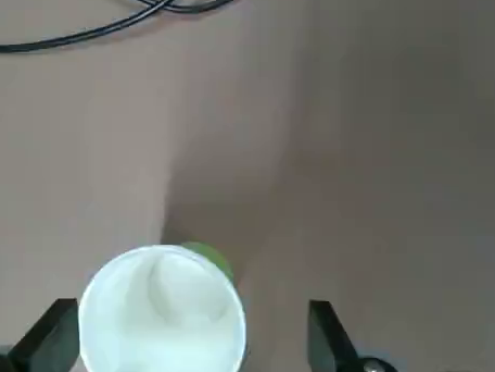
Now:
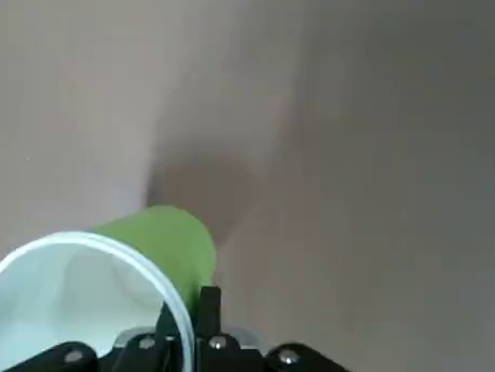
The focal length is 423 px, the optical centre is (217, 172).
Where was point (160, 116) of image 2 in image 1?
[190, 185]
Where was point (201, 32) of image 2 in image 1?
[224, 106]
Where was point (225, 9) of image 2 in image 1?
[244, 84]
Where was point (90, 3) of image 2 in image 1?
[121, 86]
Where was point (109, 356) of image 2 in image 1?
on the gripper
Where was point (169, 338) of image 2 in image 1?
on the gripper
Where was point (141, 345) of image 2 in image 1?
on the gripper
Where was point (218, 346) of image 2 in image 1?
on the gripper
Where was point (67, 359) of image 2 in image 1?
on the gripper
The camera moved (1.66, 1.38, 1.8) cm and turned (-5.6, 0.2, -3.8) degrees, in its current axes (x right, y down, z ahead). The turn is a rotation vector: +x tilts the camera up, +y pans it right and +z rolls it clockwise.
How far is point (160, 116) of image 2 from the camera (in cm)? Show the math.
Match in image 1: (190, 185)
Lens distortion: small
With the camera's turn undone = (190, 185) rotated by (5.6, -0.2, 3.8) degrees = (189, 142)
Shift in x = 189 - 160 = 29 px
Pixels from centre = 189 - 217 = -28 px
Depth = (focal length * move right - pixels from centre * move ahead) / shift = (423 * 1.66 - (-28) * 1.8) / 29 = (702.18 - (-50.4)) / 29 = 752.58 / 29 = 26.0 cm
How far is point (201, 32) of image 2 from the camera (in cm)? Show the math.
Match in image 1: (224, 106)
Lens distortion: small
With the camera's turn undone = (224, 106) rotated by (5.6, -0.2, 3.8) degrees = (228, 63)
Shift in y = 63 - 32 = 31 px
Pixels from centre = 63 - 172 = -109 px
Depth = (focal length * move down - pixels from centre * move ahead) / shift = (423 * 1.38 - (-109) * 1.8) / 31 = (583.74 - (-196.2)) / 31 = 779.94 / 31 = 25.2 cm
